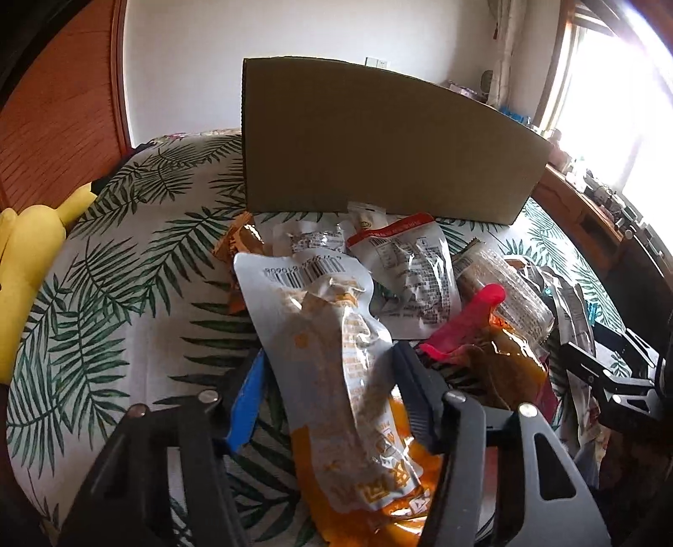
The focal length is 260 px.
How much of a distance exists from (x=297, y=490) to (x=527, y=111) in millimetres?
2212

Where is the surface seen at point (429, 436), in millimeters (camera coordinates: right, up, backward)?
(29, -48, -65)

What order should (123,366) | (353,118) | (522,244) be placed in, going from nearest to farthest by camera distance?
(123,366) → (353,118) → (522,244)

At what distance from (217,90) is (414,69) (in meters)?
1.50

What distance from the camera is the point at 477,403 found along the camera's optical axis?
68mm

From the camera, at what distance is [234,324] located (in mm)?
131

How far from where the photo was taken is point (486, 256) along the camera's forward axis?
164 mm

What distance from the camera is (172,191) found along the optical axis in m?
0.21

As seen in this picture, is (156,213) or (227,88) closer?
(156,213)

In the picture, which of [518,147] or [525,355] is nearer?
[525,355]

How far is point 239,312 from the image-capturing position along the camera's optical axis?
136mm

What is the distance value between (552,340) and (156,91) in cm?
231.0

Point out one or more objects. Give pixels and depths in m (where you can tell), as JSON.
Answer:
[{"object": "yellow plush toy", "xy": [25, 261]}, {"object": "tall cardboard box", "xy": [378, 155], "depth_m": 0.173}, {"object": "leaf-print bedspread", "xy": [125, 269], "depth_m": 0.140}]

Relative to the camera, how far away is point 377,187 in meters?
0.20

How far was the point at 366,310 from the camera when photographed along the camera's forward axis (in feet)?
0.39

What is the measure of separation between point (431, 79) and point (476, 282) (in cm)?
223.7

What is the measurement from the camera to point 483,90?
149.5cm

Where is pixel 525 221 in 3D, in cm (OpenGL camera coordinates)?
(26.9, 8.1, -28.7)
